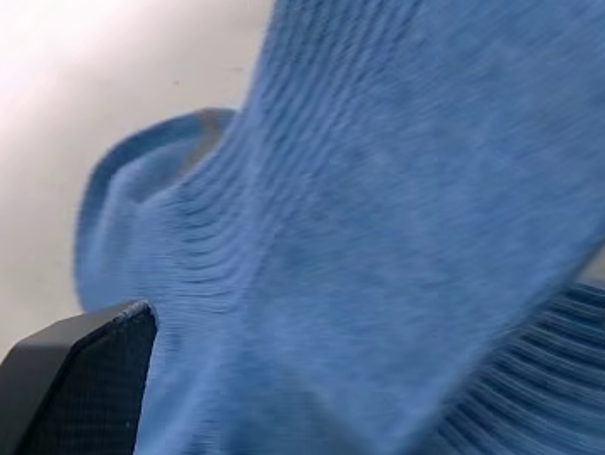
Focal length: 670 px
**What's the distance from my viewpoint to the surface at [432, 312]? A rough figure will do.**
Roughly 11 centimetres.

**Give me the depth of the surface at [467, 72]. A rough figure will do.**
Roughly 10 centimetres.

**Please compare the surface at [16, 307] and the surface at [445, 213] and say which is nearer to the camera.**
The surface at [445, 213].

**How far from the camera would you say the surface at [329, 322] is? A rough figure will do.**
Roughly 13 centimetres.

**For this image, is the surface at [316, 23] less than 5 centimetres away from the camera? Answer yes or no.**
No.

**Estimate the distance from the camera to the surface at [466, 450]. A rough figure will do.**
Roughly 11 centimetres.

